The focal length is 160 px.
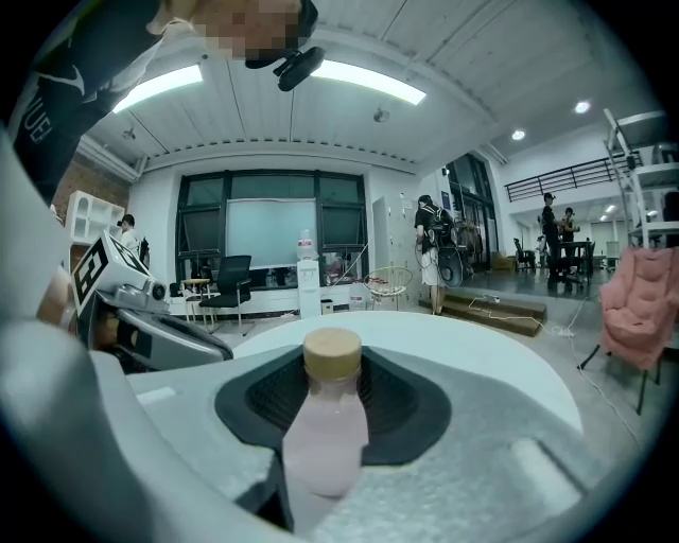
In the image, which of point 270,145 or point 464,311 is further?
point 270,145

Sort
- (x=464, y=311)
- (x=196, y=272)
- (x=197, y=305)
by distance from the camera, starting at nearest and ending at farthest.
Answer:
(x=464, y=311), (x=197, y=305), (x=196, y=272)

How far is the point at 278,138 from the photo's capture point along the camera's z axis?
214.0 centimetres

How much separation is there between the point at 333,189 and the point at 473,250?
140.36 inches

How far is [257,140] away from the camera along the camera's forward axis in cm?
209.8

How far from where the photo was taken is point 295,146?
2335 millimetres

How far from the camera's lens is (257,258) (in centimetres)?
264.0

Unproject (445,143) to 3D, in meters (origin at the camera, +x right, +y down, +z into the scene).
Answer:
(1.959, -2.255, 2.155)

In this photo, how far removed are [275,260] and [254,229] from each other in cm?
66.8

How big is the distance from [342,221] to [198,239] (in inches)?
105.29

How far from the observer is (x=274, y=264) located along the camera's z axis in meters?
2.724

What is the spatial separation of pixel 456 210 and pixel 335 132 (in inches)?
154.59

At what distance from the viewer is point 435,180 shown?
10.786 feet

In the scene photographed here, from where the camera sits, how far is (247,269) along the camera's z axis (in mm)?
2004

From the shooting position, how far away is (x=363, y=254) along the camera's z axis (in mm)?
3079

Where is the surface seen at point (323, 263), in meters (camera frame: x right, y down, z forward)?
(-0.255, -0.082, 2.944)

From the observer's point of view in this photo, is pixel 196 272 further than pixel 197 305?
Yes
